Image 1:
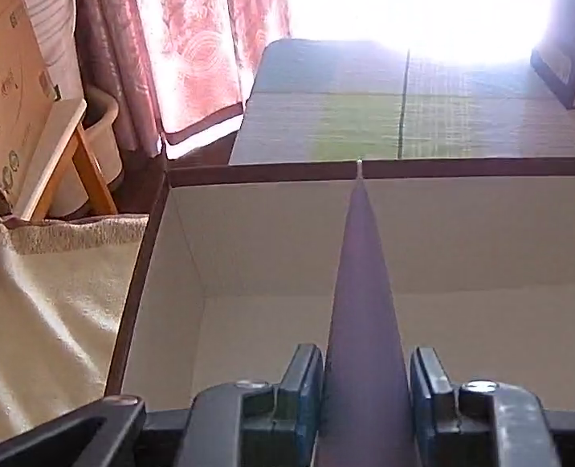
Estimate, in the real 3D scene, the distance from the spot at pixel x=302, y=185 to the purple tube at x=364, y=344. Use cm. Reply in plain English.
Looks like 20.4 centimetres.

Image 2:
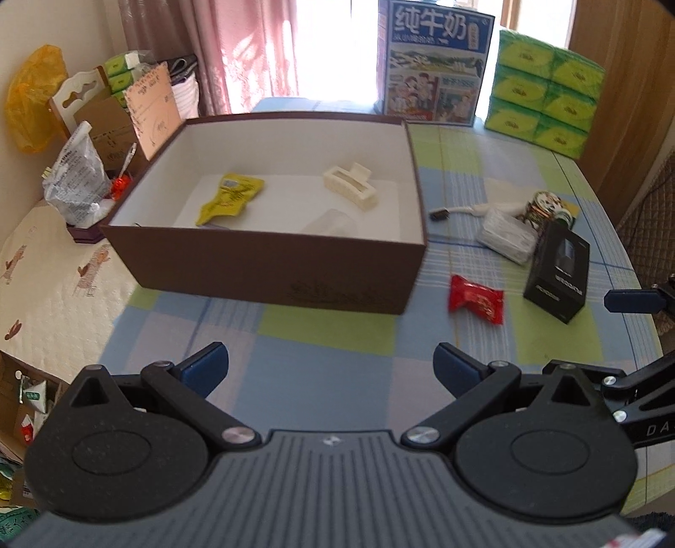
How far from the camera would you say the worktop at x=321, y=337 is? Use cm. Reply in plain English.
Estimated at 32.7 centimetres.

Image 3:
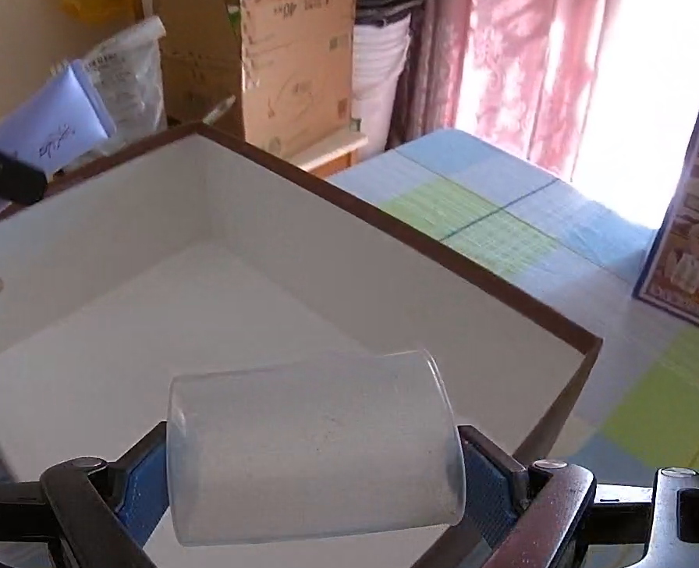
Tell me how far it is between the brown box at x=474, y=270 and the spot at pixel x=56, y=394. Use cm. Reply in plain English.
About 29.1 centimetres apart.

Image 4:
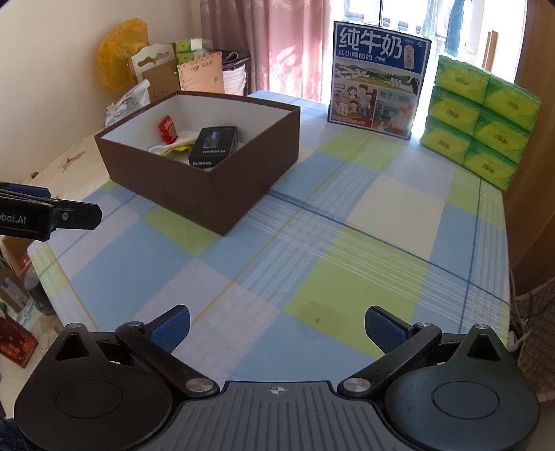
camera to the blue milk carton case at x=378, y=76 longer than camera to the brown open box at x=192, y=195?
Yes

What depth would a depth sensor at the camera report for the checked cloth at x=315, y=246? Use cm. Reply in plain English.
About 38.3 centimetres.

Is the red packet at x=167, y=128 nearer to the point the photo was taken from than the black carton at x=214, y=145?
No

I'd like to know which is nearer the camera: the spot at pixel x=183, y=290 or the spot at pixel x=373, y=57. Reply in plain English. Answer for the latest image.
The spot at pixel x=183, y=290, by the look of it.

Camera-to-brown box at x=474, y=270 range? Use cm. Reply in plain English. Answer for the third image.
31.4 centimetres, roughly.

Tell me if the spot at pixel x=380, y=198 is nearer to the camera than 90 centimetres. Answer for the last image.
Yes

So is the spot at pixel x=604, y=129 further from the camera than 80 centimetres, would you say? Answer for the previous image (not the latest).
Yes

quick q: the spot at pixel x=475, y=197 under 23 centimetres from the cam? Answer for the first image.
No

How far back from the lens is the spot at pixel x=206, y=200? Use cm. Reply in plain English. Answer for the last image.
It's 35.6 centimetres away.

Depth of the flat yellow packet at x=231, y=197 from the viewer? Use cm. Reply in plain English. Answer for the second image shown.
Roughly 44.7 centimetres from the viewpoint.

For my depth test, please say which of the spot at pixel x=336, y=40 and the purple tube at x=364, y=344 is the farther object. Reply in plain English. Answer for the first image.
It's the spot at pixel x=336, y=40.

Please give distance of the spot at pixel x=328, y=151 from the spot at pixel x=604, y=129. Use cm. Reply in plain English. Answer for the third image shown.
I'd say 70.8 centimetres.

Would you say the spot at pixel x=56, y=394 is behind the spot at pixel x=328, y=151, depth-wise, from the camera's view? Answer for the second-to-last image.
No

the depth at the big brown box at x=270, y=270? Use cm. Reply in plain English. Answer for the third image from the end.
The big brown box at x=270, y=270 sits about 30.2 centimetres away.

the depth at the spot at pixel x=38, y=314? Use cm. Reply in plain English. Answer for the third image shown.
About 40.5 centimetres.

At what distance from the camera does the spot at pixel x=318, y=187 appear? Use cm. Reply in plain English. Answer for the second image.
47.7 centimetres, roughly.

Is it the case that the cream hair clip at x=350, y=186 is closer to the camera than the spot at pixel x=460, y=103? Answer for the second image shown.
Yes

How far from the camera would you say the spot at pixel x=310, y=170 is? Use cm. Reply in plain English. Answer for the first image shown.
Looks like 33.3 centimetres.

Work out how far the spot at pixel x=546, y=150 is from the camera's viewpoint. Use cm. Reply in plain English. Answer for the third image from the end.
It's about 58.2 centimetres away.

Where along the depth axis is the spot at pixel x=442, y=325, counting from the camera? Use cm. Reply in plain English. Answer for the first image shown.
37.9 centimetres from the camera.

